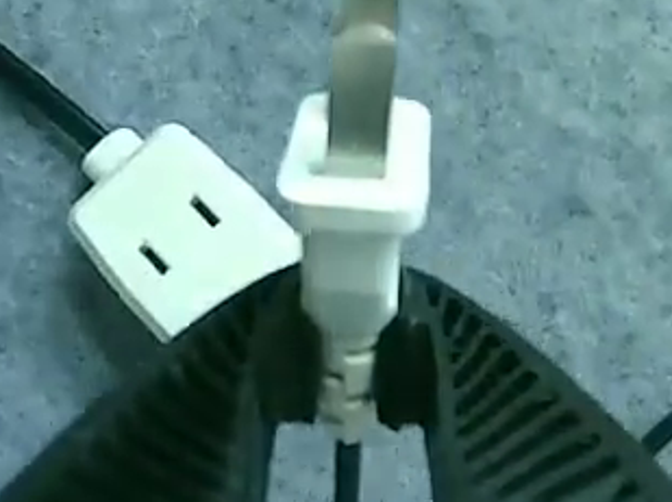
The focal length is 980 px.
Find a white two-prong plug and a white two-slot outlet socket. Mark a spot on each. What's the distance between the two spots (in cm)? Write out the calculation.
White two-prong plug: at (357, 166), depth ~ 9.7 cm
White two-slot outlet socket: at (183, 227), depth ~ 17.5 cm
Difference in the image plane ~ 3.9 cm
Depth difference = 17.5 - 9.7 = 7.8 cm
Total distance = sqrt(difference in the image plane**2 + depth difference**2) = sqrt(3.9**2 + 7.8**2) = 8.7 cm
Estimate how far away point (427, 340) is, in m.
0.11
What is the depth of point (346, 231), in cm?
9.8
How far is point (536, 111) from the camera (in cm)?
20.2
